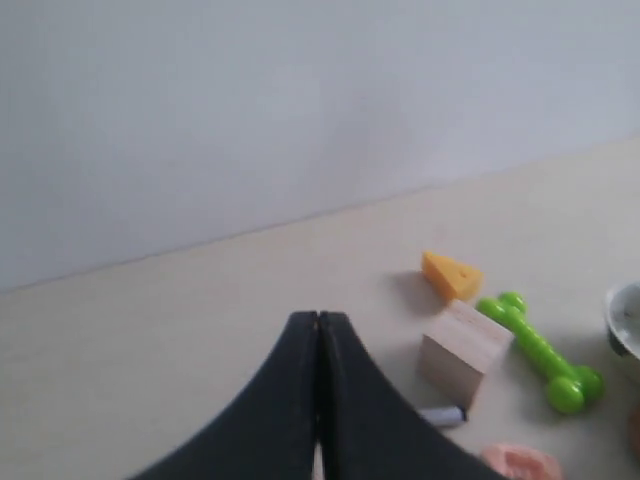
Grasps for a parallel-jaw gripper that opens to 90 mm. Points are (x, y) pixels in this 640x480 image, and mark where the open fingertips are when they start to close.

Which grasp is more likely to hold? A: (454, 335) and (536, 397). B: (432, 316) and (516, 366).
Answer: B

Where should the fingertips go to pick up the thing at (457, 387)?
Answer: [[423, 328], [504, 380]]

